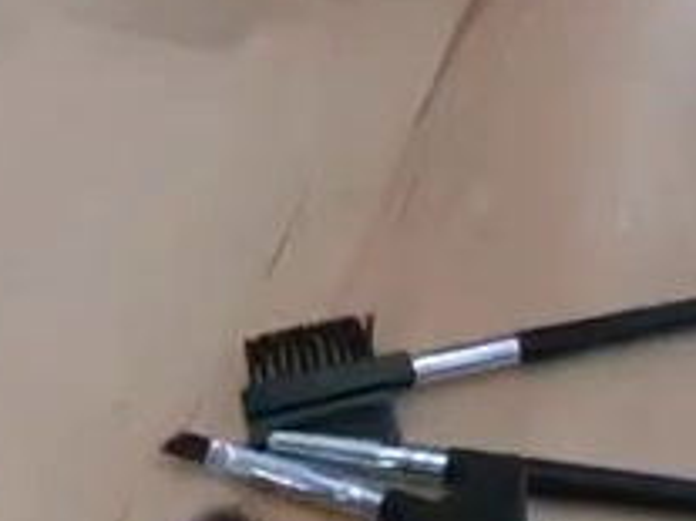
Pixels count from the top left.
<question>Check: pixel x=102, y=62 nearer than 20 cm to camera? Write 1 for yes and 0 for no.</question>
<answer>0</answer>
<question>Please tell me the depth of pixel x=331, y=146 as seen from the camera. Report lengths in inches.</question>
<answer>9.5 in</answer>
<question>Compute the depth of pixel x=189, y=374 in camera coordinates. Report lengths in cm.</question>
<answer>20.0 cm</answer>
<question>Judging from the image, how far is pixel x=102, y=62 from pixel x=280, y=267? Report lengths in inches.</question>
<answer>2.9 in</answer>
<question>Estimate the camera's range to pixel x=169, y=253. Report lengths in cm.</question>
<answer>22.0 cm</answer>
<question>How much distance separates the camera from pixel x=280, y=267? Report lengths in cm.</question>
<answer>21.8 cm</answer>
